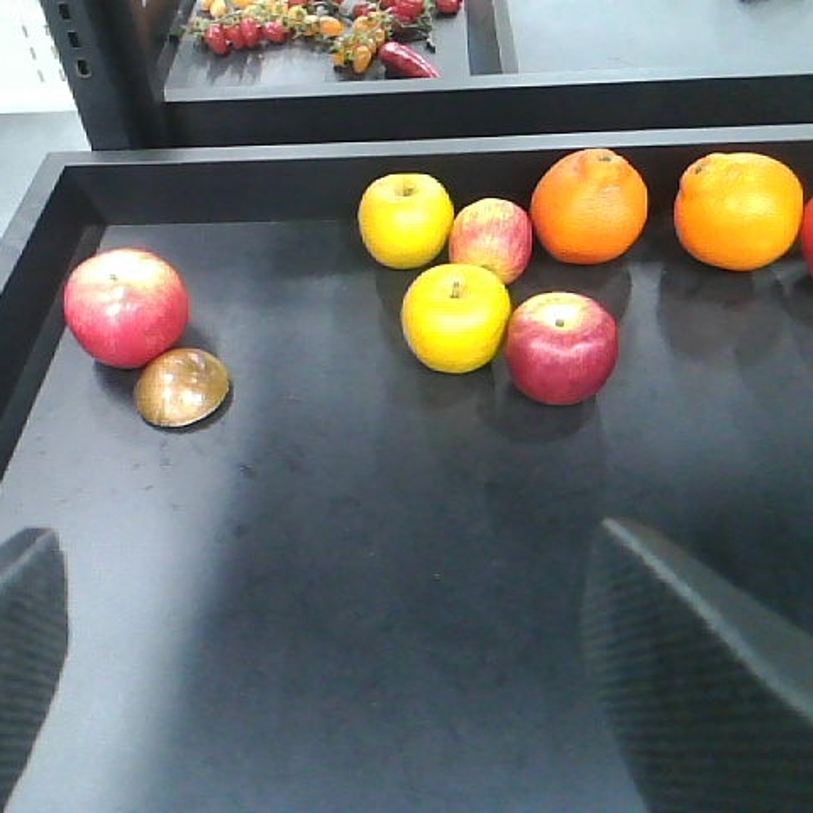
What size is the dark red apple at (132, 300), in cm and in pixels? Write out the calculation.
Actual size ≈ 9.0 cm
Opposite edges: (76, 338), (176, 271)
Apparent size = √((176 - 76)² + (338 - 271)²) = 120 px
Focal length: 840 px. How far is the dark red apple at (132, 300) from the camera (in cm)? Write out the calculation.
Distance = focal length × actual size / apparent size = 840 × 9.0 / 120 = 63.0 cm
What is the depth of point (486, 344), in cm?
61.1
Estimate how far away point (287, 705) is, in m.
0.475
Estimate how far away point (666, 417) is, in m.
0.597
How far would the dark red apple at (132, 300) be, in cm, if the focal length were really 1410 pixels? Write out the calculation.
Distance = focal length × actual size / apparent size = 1410 × 9.0 / 120 = 105.8 cm
